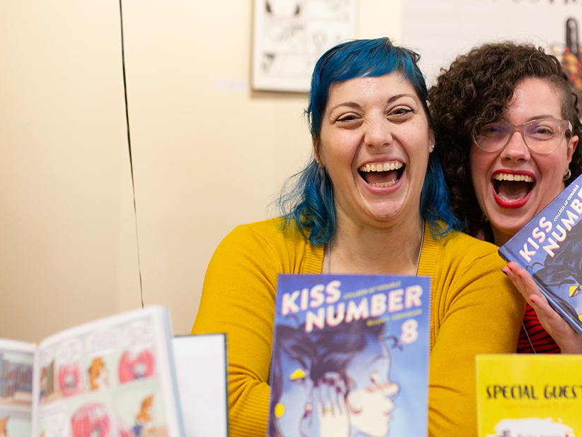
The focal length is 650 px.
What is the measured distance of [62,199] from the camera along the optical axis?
240cm

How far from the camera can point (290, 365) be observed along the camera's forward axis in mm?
798

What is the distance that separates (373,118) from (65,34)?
4.84 feet

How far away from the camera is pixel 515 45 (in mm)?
1550

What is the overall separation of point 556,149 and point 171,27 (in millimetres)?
1466

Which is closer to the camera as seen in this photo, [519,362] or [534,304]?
[519,362]

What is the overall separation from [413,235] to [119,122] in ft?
4.41

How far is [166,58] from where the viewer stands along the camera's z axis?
7.83 feet

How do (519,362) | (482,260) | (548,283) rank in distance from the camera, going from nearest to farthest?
(519,362)
(548,283)
(482,260)

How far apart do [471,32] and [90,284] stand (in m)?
1.57

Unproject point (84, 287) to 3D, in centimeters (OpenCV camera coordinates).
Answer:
(-72, 25, 241)

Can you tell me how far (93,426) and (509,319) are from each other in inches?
29.7

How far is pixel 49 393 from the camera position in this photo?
0.81m

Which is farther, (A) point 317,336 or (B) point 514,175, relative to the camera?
(B) point 514,175

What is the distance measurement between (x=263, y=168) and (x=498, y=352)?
140cm

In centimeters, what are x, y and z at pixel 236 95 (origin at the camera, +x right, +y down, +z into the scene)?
(-18, -43, 237)

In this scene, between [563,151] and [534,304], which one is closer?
[534,304]

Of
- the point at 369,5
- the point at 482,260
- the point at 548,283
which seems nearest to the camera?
the point at 548,283

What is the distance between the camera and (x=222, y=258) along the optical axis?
1331mm

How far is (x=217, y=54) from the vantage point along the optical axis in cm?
236

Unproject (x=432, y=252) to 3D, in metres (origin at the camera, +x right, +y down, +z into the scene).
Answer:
(0.30, 0.07, 1.36)

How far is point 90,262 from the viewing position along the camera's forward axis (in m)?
2.41

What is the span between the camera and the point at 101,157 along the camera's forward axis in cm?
240
